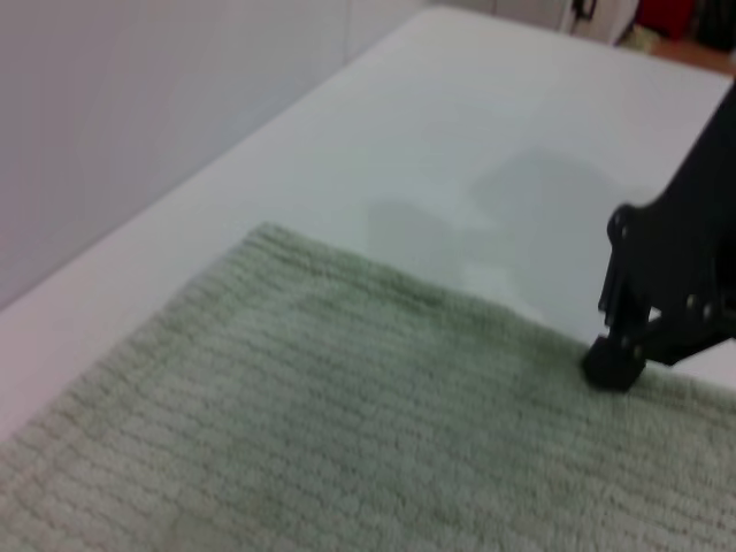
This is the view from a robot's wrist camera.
Give me the depth of the towel at [289, 427]. [cm]
29.5 centimeters
Is it the surface at [676, 253] or the surface at [242, 185] that's farther from the camera?
The surface at [242, 185]
Please estimate how far the surface at [621, 196] lies from the towel at [289, 427]. [cm]
27.6 centimeters
Say whether the surface at [621, 196] is located less than 20 centimeters from the camera that shot this. (Y/N)
N
